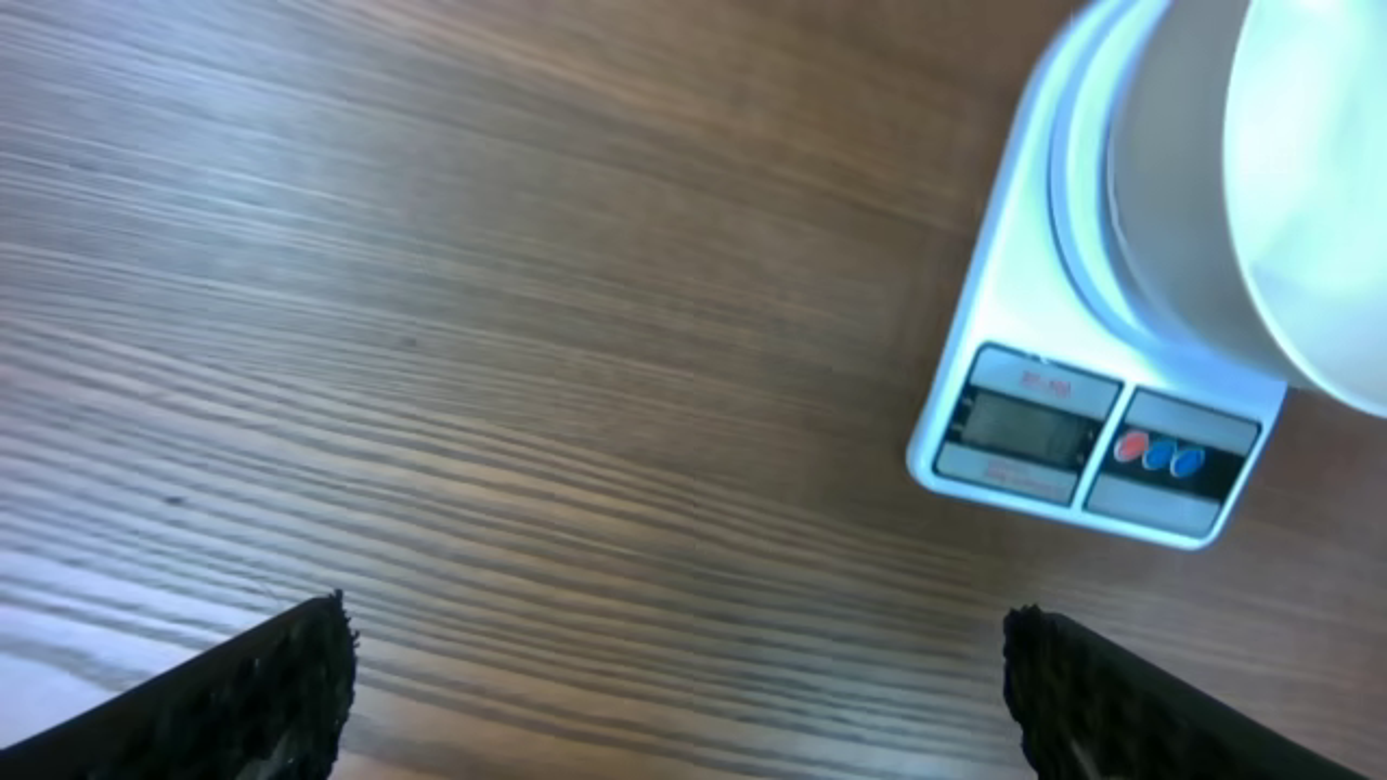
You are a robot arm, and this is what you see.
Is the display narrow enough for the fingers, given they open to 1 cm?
no
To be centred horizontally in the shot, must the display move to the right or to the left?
left
